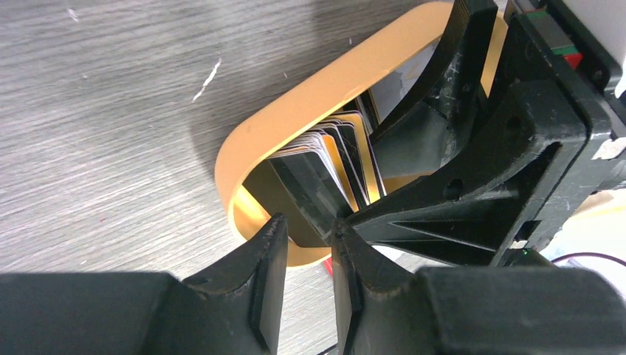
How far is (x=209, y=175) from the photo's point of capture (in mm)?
188

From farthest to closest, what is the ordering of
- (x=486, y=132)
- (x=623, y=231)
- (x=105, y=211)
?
(x=623, y=231)
(x=105, y=211)
(x=486, y=132)

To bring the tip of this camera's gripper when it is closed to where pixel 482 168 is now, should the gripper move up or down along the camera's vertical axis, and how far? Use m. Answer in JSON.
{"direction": "up", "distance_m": 0.021}

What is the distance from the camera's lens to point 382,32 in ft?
0.508

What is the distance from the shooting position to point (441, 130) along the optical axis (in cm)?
16.6

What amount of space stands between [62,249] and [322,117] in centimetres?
15.8

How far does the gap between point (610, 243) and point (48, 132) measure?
2.319ft

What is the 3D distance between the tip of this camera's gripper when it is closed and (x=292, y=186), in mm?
29

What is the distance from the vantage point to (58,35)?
4.80 inches

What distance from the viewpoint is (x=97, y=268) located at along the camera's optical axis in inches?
7.45

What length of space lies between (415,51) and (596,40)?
6.6 cm

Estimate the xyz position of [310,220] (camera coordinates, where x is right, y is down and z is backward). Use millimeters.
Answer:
(-1, 25, -193)

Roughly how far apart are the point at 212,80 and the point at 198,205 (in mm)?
78

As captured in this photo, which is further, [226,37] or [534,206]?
[226,37]

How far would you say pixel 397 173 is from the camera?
0.197 metres

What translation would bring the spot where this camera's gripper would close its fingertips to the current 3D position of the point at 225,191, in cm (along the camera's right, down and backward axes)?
(-4.1, -1.2, -0.9)

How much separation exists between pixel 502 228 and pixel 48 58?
0.193 metres

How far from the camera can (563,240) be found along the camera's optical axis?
539 millimetres

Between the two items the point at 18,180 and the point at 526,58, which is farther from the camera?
the point at 18,180

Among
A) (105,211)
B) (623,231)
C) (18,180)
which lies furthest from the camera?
(623,231)

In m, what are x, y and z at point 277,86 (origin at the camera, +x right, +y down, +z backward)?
(-0.019, -0.051, -0.176)

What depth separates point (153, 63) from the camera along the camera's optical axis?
142 millimetres

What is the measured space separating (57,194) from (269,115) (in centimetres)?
11.2

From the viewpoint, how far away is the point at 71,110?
13.8 centimetres

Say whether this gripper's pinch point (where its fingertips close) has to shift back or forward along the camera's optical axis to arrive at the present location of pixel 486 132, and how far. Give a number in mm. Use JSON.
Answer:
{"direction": "back", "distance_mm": 43}

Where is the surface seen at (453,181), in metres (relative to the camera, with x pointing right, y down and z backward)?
(0.054, 0.001, -0.122)

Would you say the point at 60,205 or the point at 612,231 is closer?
the point at 60,205
